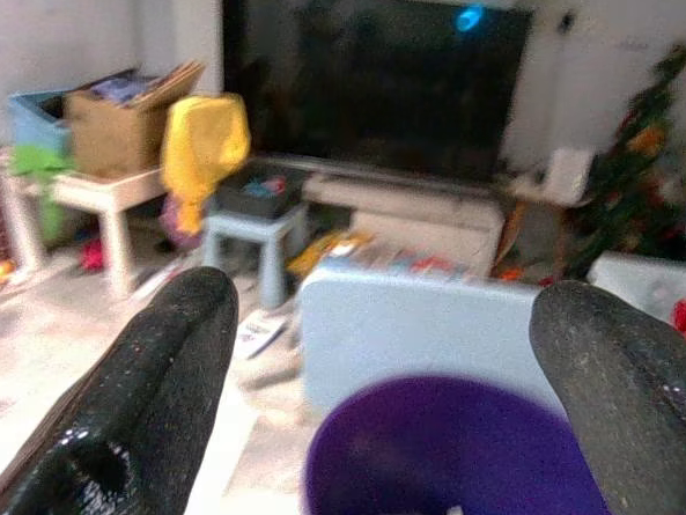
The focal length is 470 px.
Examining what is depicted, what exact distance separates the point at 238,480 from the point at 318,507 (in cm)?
69.8

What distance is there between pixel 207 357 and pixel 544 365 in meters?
0.066

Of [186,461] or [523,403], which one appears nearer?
[186,461]

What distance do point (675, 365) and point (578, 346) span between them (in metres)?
0.018

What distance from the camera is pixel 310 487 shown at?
0.366m

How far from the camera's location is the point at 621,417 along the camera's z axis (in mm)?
71

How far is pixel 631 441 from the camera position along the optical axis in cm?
6.9

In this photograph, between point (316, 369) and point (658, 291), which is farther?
point (658, 291)

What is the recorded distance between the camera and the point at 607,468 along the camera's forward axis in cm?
7.5

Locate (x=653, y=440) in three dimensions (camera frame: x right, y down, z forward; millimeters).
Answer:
(43, 25, 65)

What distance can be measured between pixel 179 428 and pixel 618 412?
0.217ft

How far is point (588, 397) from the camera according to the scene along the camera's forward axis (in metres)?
0.079

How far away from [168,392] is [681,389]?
7.0cm

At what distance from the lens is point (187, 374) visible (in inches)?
2.83

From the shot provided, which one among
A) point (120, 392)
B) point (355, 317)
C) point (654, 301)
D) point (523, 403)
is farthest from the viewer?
point (654, 301)

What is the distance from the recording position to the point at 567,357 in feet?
0.281

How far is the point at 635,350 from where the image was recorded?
0.230 ft

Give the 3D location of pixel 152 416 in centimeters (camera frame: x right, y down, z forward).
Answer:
(-2.5, 2.1, 6.2)

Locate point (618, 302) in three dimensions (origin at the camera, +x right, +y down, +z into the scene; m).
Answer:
(0.048, 0.008, 0.081)

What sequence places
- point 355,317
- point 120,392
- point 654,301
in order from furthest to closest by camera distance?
point 654,301, point 355,317, point 120,392

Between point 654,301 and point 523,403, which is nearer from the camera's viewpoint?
point 523,403

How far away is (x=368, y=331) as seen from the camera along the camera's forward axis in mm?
566

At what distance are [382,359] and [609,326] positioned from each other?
0.512 meters
